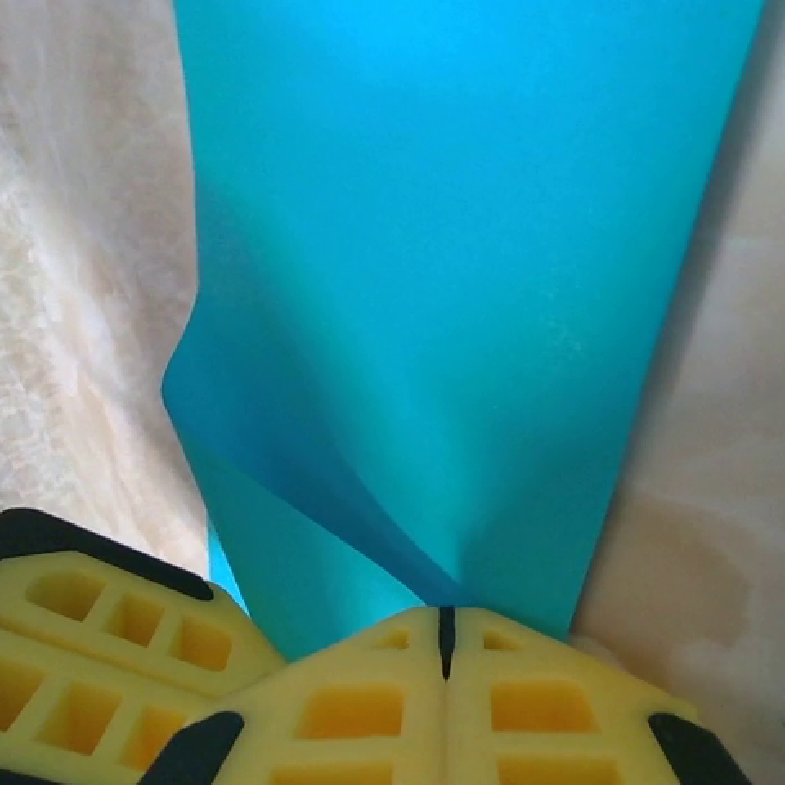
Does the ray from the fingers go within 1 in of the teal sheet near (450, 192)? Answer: No
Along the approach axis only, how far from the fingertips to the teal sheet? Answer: 0.5 in
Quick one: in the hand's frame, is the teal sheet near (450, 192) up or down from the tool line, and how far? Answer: Up: 2.4 in
